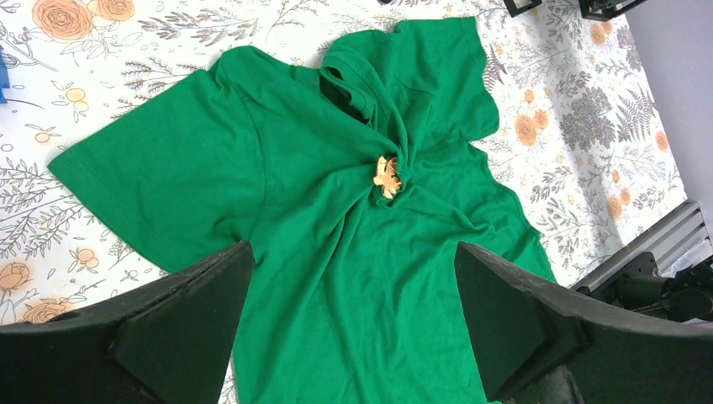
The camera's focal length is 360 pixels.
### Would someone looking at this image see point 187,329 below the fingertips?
yes

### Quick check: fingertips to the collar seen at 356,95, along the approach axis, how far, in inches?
9.1

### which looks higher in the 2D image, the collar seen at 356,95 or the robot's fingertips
the collar seen at 356,95

